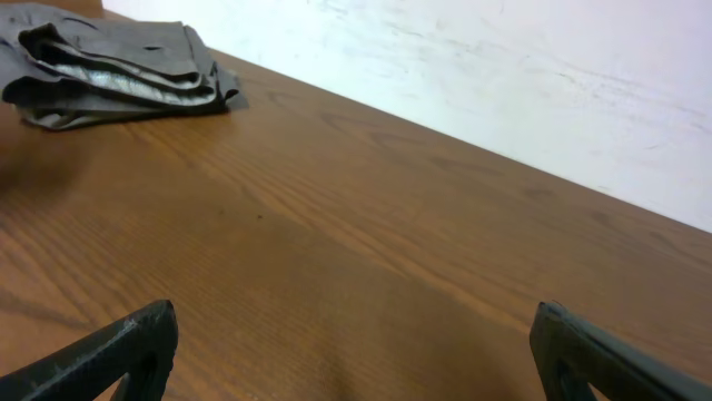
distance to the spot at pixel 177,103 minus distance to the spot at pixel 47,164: 10 centimeters
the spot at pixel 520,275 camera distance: 37 centimeters
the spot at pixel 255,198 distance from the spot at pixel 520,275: 29 centimeters
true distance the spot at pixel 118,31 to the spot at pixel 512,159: 63 centimeters
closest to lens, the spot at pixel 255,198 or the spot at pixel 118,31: the spot at pixel 255,198
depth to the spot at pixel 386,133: 58 centimeters
